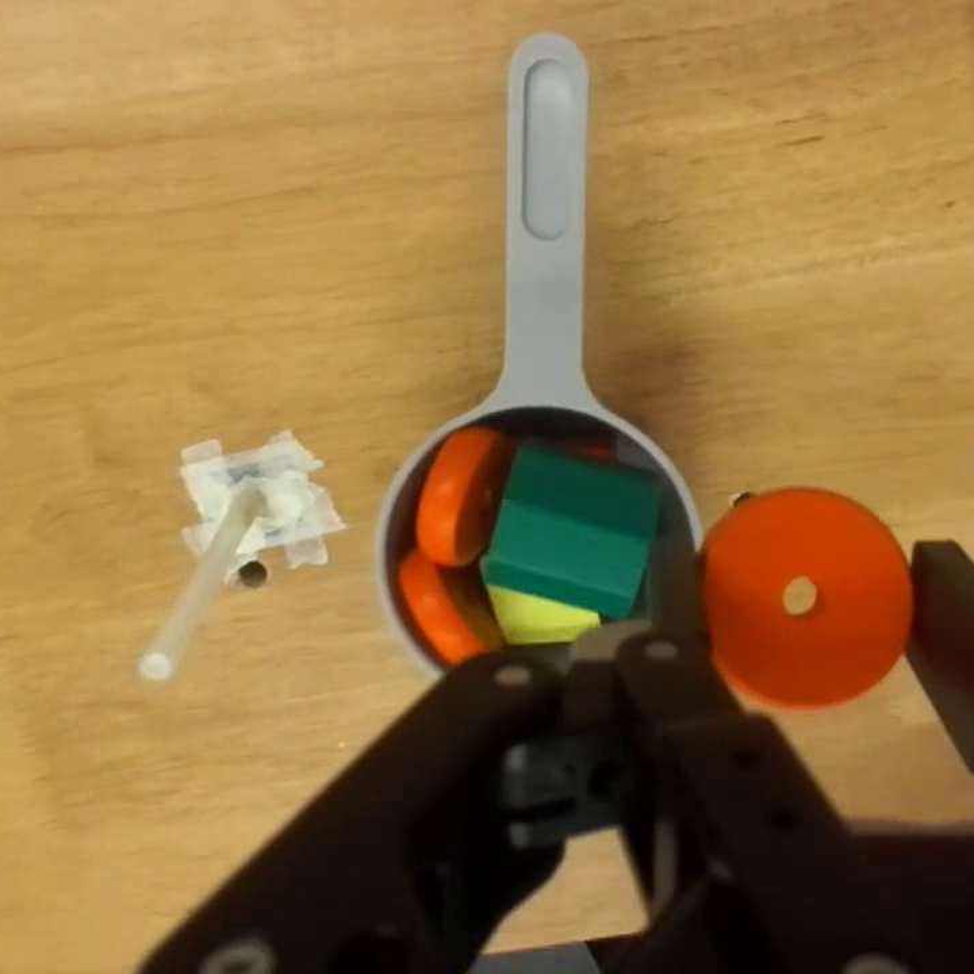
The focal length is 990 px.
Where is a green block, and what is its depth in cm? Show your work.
Pixel: (574, 528)
Edge pixels: (553, 602), (593, 461)
Size in pixels = √((593 - 553)² + (602 - 461)²) = 147 px
Real size ≈ 3.7 cm
Depth = focal length · real size / size in pixels = 990 · 3.7 / 147 = 24.9 cm
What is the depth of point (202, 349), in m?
0.300
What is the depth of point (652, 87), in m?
0.286
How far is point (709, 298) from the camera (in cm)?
30.1
